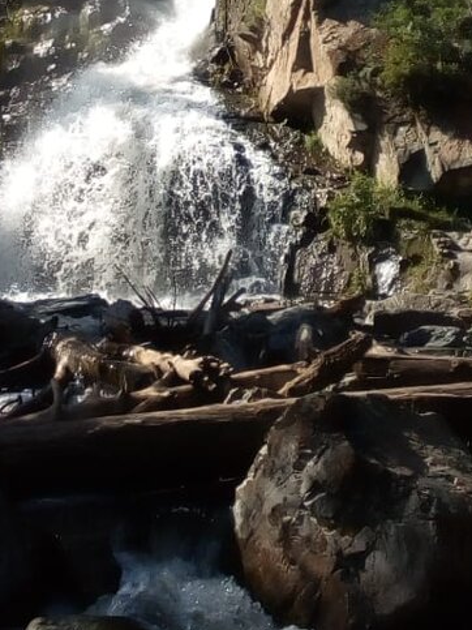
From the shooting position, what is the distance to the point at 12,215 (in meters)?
20.7

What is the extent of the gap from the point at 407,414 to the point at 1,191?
14274 millimetres

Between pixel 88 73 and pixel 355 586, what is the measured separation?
17.8 metres

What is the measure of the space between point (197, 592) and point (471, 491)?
191cm

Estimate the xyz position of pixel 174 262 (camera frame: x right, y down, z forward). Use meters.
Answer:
(-0.88, -0.76, 18.11)

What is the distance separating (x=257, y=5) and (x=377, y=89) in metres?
4.78

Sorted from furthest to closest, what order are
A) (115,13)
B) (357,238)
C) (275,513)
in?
(115,13) > (357,238) > (275,513)

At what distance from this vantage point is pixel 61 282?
746 inches

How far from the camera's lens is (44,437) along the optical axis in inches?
364

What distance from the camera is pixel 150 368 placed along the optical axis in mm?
10721

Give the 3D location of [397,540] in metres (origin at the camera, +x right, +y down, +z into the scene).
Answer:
(0.94, 1.29, 7.45)

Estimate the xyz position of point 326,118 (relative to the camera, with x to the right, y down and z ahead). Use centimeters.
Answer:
(135, -295, 1858)

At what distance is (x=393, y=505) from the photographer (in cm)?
756

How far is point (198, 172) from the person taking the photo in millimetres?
18598

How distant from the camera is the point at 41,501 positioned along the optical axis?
30.5 feet

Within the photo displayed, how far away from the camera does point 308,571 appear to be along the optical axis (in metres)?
7.65

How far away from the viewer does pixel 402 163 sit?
17085 mm

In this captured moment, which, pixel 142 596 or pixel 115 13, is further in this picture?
pixel 115 13

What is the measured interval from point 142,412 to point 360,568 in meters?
2.49

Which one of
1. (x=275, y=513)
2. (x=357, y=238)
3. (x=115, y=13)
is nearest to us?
(x=275, y=513)

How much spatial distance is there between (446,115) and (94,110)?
6948 millimetres

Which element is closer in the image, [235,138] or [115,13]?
[235,138]
